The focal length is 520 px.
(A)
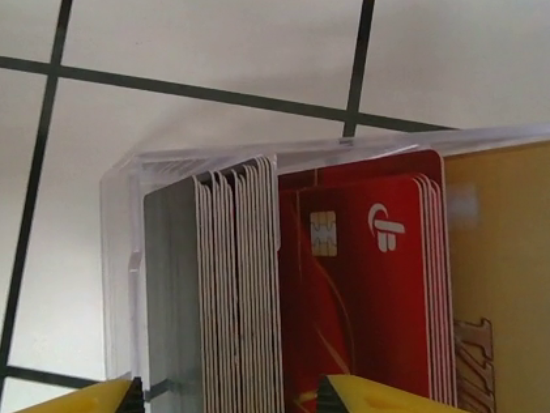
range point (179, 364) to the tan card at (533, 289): 79 mm
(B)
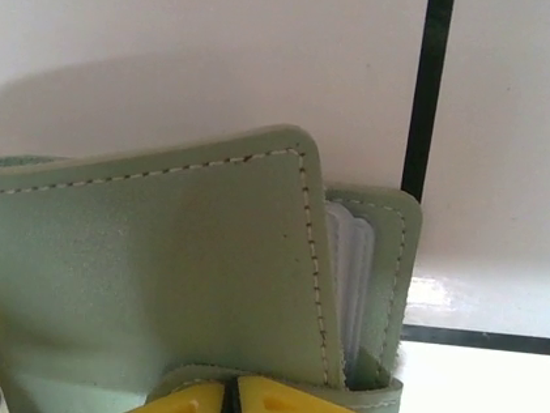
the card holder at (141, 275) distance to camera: 86 mm
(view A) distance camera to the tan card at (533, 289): 103 mm
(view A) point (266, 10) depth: 173 mm
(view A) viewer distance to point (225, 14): 172 mm
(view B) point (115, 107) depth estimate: 93 mm
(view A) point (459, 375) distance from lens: 112 mm
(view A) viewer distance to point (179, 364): 124 mm
